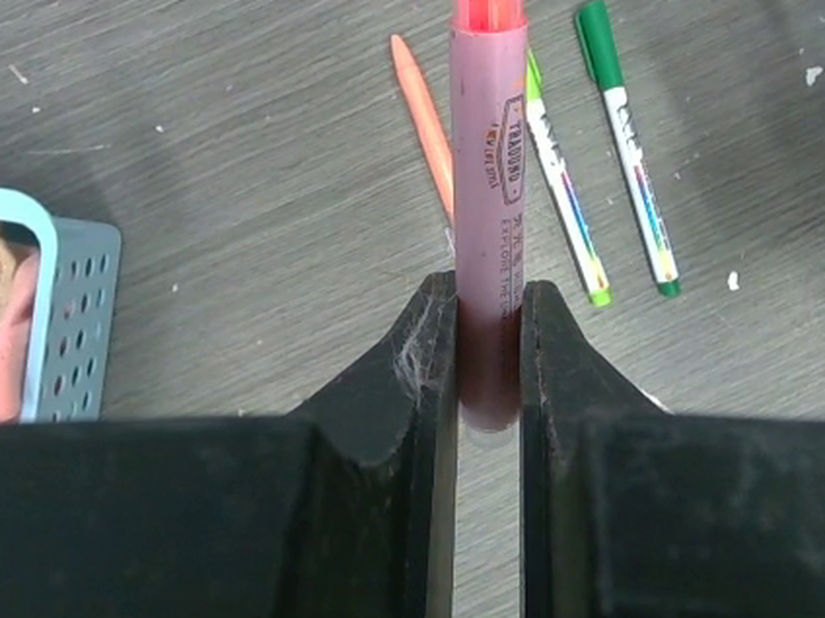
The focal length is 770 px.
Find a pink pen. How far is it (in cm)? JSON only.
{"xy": [491, 26], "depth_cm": 10.0}
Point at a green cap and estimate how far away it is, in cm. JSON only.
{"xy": [594, 30], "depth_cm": 34.9}
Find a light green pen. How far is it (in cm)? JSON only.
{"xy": [590, 265], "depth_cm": 34.9}
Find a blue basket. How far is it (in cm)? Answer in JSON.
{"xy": [80, 253], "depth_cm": 29.6}
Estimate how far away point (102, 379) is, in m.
0.34
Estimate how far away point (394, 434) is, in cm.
7.4
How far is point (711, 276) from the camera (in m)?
0.36
